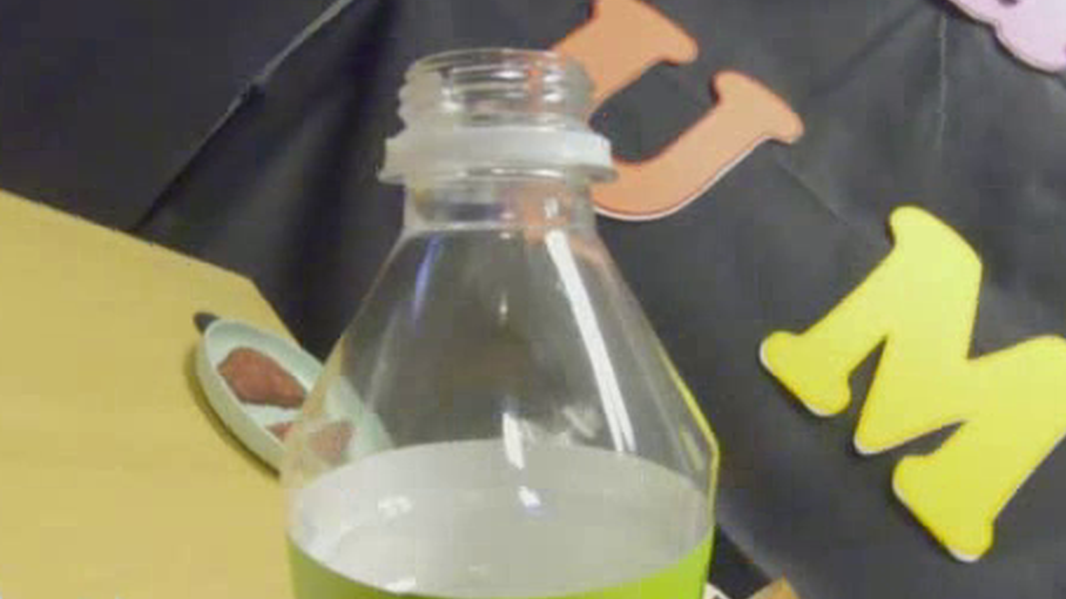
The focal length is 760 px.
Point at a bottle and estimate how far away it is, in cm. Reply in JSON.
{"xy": [496, 449], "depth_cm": 9.3}
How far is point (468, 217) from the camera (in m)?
0.10
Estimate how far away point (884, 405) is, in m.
0.72
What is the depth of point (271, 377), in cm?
68.0
